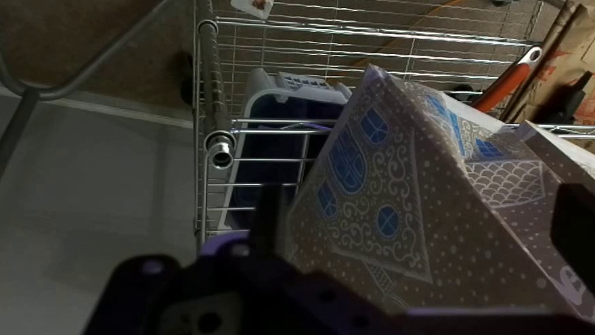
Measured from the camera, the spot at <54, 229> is 1.00 m away.
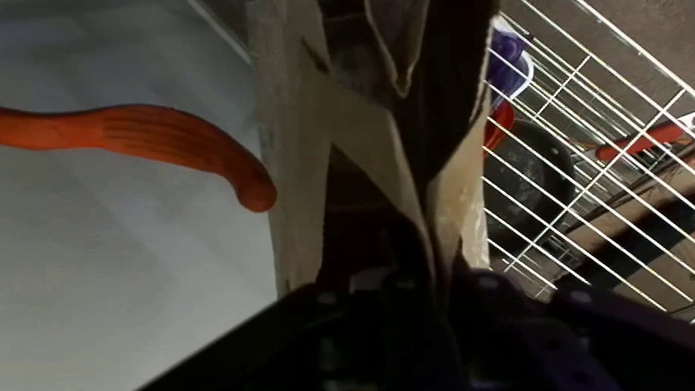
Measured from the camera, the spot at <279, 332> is 0.11 m away.
